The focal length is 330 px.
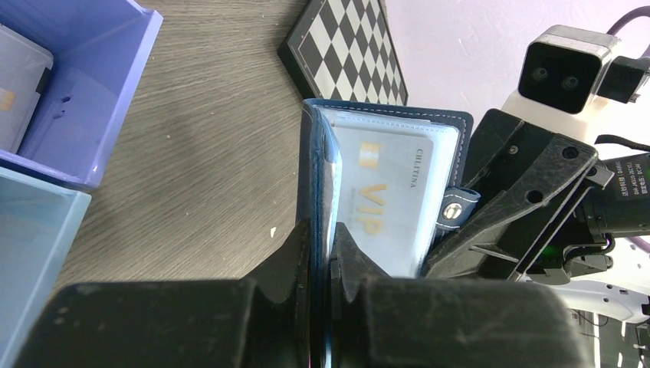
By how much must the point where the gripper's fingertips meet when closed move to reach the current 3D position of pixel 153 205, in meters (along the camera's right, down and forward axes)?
(-0.104, -0.005, 0.056)

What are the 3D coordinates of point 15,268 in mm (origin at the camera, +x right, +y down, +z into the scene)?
(-94, 25, 99)

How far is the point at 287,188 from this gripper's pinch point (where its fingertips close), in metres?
0.187

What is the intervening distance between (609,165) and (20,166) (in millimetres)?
327

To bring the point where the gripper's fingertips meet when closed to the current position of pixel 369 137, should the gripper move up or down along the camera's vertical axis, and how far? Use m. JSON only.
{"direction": "up", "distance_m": 0.038}

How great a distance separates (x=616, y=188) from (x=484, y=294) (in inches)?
10.58

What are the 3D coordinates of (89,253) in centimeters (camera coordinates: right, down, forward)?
(-12.4, 3.6, 17.2)

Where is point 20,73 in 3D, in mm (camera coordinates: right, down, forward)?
(-128, -47, 138)

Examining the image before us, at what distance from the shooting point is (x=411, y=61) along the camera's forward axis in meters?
0.695

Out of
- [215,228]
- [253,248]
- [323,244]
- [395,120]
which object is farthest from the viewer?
[253,248]

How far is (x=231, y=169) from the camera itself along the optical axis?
0.266 meters

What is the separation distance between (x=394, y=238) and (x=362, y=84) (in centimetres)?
35.3

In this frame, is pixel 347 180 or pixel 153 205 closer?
pixel 347 180

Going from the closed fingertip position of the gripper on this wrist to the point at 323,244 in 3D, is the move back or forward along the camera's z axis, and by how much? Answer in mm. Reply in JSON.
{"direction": "back", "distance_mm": 47}

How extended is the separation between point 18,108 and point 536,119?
275mm

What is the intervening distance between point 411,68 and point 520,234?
1.913ft

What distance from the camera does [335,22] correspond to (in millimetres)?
398

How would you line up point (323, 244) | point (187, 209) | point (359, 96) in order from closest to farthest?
point (323, 244) < point (187, 209) < point (359, 96)

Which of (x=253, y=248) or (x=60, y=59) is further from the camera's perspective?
(x=253, y=248)

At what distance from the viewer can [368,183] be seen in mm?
144

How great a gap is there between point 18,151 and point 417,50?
68.3 cm

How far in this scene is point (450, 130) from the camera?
0.137 meters

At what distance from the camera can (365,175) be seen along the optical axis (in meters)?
0.142

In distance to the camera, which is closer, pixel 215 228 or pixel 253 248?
pixel 215 228

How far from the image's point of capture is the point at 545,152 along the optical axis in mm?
188

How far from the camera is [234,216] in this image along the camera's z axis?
0.875 feet

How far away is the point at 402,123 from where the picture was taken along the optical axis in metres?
0.135
